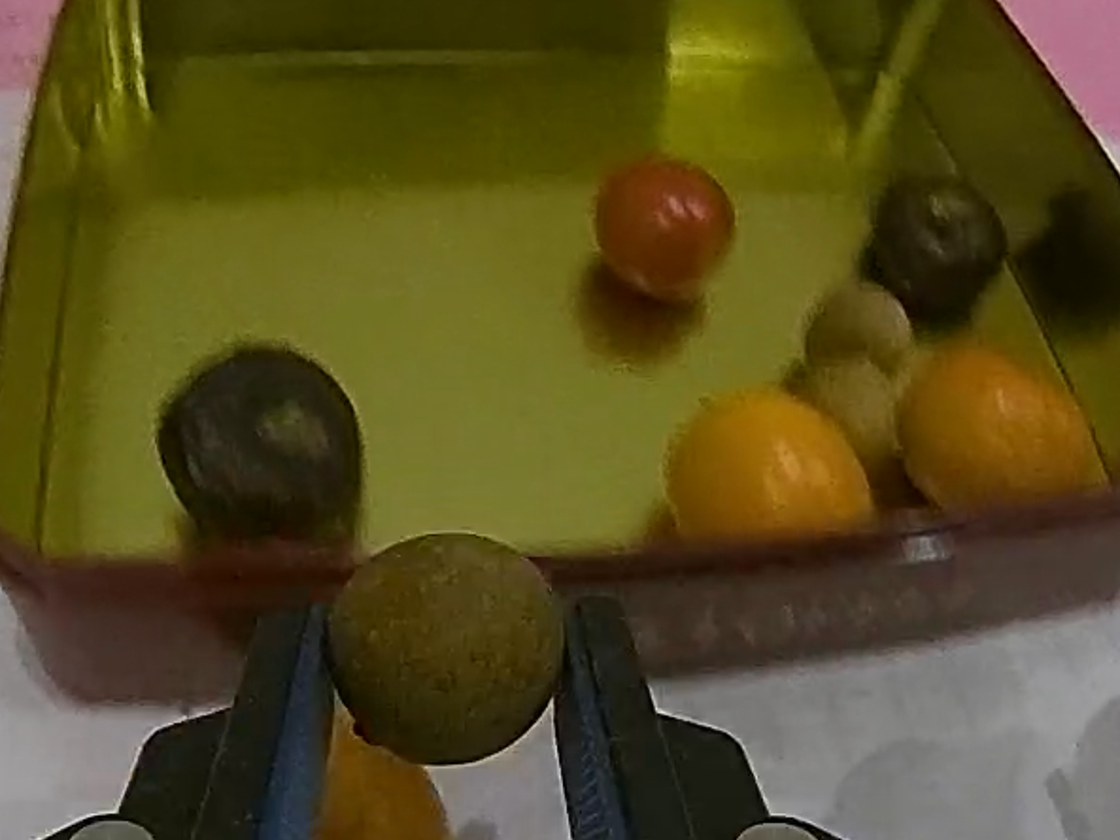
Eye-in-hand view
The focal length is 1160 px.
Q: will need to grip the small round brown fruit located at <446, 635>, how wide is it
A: 0.9 in
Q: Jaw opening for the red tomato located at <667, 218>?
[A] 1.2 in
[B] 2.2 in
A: [A]
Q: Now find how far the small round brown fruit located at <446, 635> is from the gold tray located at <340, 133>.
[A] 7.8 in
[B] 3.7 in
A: [A]
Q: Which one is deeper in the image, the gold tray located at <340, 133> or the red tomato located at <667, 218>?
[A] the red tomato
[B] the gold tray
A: [B]
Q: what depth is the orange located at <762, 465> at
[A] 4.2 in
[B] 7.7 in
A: [B]
